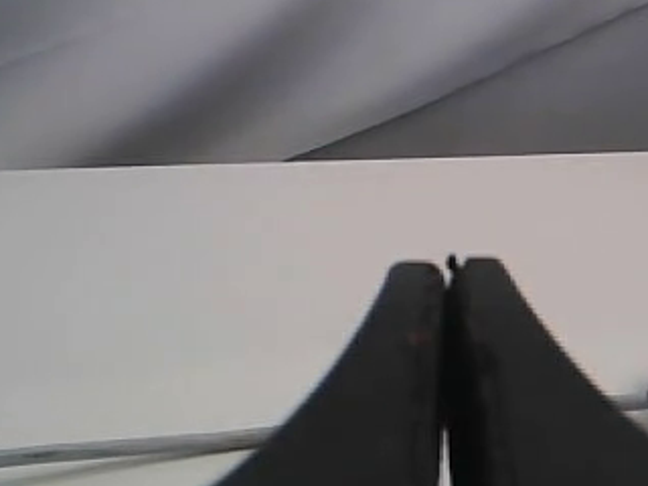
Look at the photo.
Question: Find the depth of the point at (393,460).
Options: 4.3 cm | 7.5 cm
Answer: 7.5 cm

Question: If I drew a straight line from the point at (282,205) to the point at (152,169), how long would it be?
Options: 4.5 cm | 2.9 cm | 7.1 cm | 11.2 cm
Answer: 11.2 cm

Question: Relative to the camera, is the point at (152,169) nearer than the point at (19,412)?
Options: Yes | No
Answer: No

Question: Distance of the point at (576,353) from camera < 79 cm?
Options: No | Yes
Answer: Yes

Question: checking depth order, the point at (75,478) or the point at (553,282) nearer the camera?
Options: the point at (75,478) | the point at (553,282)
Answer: the point at (75,478)

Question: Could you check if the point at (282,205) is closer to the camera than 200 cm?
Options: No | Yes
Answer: Yes

